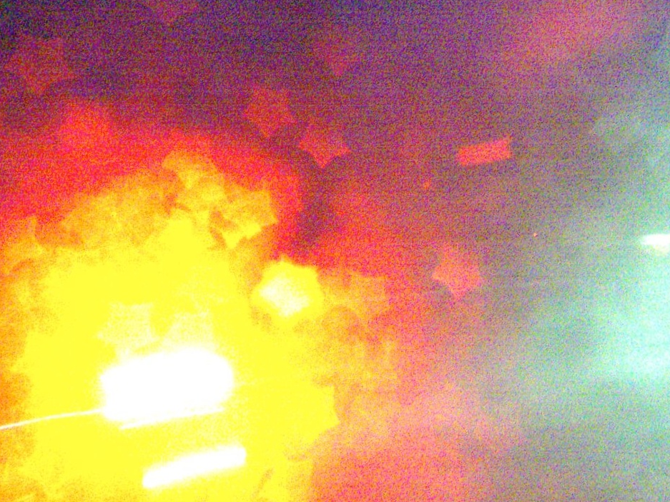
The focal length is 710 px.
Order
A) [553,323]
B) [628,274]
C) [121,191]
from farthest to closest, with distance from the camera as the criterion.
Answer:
[628,274]
[553,323]
[121,191]

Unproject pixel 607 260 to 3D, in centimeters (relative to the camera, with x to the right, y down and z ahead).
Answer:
(797, 27, 2053)

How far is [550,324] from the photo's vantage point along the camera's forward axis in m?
9.27

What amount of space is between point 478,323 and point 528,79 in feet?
27.1

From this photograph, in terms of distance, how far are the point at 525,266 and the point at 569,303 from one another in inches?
318

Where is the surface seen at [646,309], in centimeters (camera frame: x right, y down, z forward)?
(472, 85, 1066)

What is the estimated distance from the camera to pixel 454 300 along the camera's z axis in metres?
11.7

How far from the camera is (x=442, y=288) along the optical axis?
1336cm

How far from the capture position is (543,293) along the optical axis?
12.5 meters

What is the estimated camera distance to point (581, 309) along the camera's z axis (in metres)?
10.6

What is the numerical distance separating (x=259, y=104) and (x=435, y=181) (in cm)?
3034

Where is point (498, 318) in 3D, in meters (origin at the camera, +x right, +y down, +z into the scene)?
(2.25, 0.90, 9.75)

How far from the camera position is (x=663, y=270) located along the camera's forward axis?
56.5 feet

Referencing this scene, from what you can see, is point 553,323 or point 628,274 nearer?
point 553,323

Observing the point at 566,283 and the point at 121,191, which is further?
the point at 566,283

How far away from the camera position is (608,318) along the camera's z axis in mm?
9640

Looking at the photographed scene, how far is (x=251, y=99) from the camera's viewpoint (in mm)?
31218

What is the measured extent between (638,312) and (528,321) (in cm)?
207

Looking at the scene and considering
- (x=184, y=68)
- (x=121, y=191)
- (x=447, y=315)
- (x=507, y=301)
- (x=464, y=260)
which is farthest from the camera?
(x=184, y=68)

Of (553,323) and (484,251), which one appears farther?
(484,251)

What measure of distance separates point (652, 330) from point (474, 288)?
16.0ft

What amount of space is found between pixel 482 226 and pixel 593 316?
22.4 metres

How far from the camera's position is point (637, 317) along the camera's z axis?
32.3 ft
